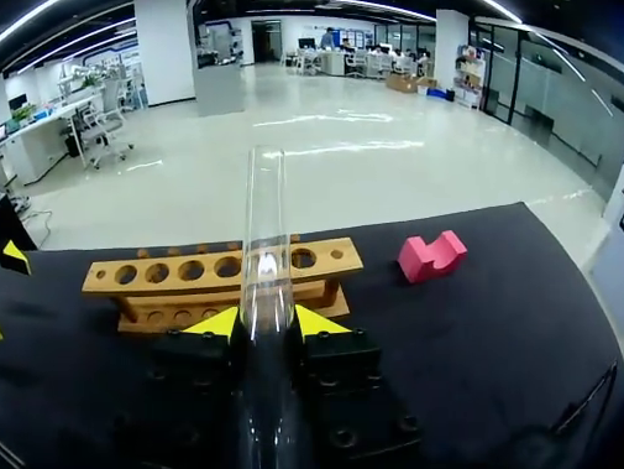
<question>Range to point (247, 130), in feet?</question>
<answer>That's 9.1 ft.</answer>
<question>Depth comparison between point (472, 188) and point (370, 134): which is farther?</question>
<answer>Point (370, 134) lies farther out.</answer>
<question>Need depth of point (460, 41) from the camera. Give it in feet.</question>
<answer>Around 14.4 ft.</answer>
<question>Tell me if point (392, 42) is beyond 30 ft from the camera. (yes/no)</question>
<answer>No.</answer>
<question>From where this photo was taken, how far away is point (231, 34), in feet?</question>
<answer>About 15.0 ft.</answer>
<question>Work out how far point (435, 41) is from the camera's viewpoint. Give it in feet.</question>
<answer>That's 15.4 ft.</answer>
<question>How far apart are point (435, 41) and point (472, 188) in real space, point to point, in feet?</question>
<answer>roughly 17.3 ft</answer>
